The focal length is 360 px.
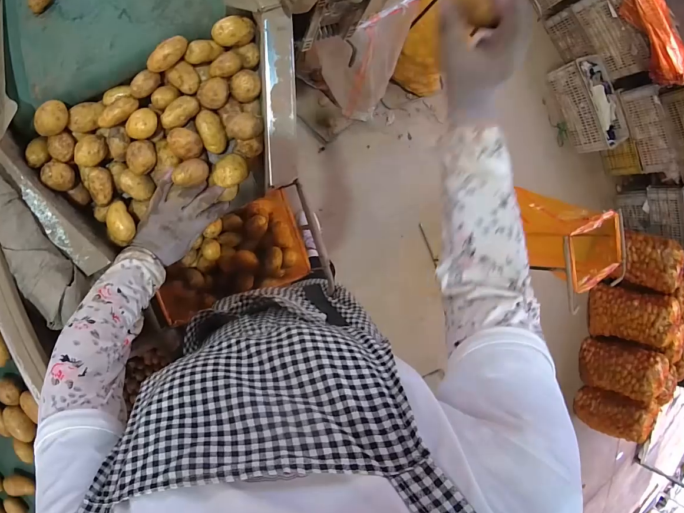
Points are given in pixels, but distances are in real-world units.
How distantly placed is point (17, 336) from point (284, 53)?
513mm

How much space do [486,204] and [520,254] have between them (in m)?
0.066

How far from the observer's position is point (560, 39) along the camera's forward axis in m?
1.572

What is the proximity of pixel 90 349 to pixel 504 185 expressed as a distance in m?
0.471

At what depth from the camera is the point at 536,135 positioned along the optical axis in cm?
166.6

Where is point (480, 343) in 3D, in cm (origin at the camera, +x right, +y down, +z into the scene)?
(12.6, 7.7, 30.3)

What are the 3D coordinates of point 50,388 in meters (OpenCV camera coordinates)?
(-0.275, 0.132, 0.248)

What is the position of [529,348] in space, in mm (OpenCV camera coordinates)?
(168, 80, 283)

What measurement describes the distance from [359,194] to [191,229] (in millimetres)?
1015

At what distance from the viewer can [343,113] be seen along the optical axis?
1.356 meters

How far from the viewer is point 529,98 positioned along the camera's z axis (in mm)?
1586

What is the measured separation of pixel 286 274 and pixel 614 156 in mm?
2009

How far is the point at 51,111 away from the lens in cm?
33.7

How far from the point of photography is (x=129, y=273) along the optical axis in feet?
1.384

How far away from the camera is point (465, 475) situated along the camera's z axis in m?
0.189

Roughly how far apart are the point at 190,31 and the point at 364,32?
0.488 meters

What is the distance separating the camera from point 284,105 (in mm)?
452

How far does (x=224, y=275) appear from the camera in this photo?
790 mm
